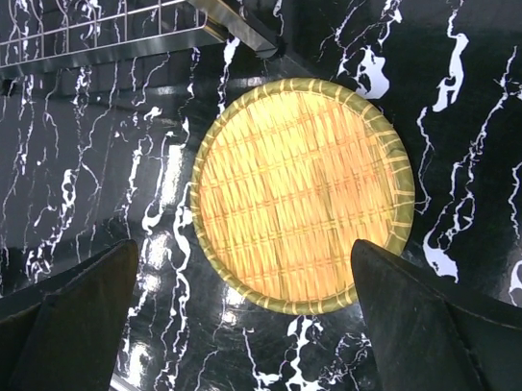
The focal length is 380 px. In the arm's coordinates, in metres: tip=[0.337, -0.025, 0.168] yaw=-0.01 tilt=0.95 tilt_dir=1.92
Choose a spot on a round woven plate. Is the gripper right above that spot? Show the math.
Round woven plate: at (303, 174)
Where the gripper would land: (333, 224)
Gap right in the image ~ -0.023 m
Gap up in the image ~ 0.039 m
Image right, in the arm's axes = (cos(yaw), sin(yaw)) = (cos(-0.01), sin(-0.01)) = (1.000, -0.010)
Image up, in the arm's axes = (-sin(yaw), cos(yaw)) = (0.010, 1.000)
Move = gap right * image right + gap up * image up = -0.023 * (1.000, -0.010) + 0.039 * (0.010, 1.000) = (-0.023, 0.039) m
Target = tip + move = (0.337, -0.025) + (-0.023, 0.039) = (0.314, 0.014) m
Distance to move = sqrt((-0.023)**2 + 0.039**2) = 0.045 m
Lined up (within 0.02 m)? 0.045 >= 0.02, so no
